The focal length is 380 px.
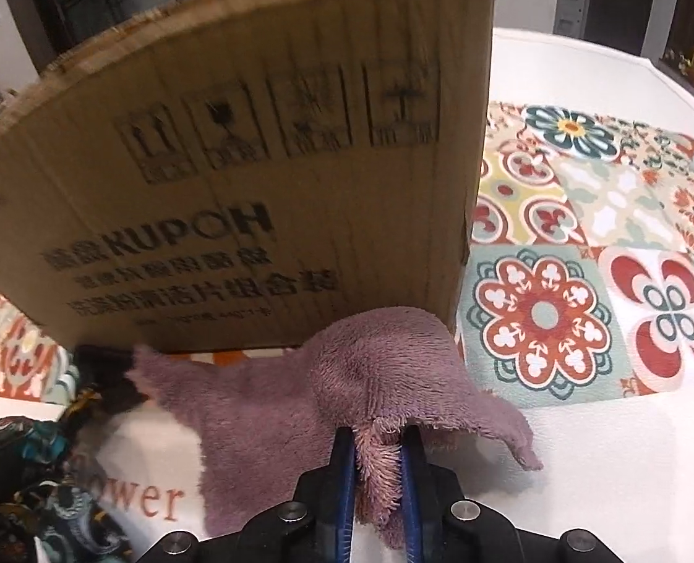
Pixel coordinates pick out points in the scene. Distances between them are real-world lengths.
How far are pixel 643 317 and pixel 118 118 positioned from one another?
9.98 inches

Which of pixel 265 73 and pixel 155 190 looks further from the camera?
pixel 155 190

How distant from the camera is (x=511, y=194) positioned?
0.784 feet

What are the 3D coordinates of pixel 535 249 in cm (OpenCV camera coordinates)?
(11.2, -2.2, 20.8)

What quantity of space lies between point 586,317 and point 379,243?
0.133 m

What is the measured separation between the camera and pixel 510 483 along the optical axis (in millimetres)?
135

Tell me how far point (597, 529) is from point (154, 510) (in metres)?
0.211

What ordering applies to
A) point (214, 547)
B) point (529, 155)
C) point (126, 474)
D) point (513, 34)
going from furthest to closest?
point (513, 34)
point (529, 155)
point (126, 474)
point (214, 547)

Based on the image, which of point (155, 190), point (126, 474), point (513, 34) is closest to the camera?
point (155, 190)

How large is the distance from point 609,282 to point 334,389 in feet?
0.576

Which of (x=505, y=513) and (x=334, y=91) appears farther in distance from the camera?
(x=505, y=513)

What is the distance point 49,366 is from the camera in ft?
0.695

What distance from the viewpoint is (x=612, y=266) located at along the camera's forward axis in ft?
0.638

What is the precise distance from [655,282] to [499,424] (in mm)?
173

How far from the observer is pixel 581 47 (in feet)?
1.502

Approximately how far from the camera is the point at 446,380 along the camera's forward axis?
10.9cm

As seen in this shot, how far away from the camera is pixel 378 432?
0.105m

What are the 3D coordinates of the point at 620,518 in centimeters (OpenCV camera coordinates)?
(12.2, 10.2, 11.2)

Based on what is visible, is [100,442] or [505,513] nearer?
[505,513]

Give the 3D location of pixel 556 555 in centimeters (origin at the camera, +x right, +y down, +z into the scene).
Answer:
(4.2, 5.4, 5.3)

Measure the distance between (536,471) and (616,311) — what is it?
105mm

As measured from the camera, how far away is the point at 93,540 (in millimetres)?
107

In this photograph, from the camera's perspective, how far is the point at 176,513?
14.5cm
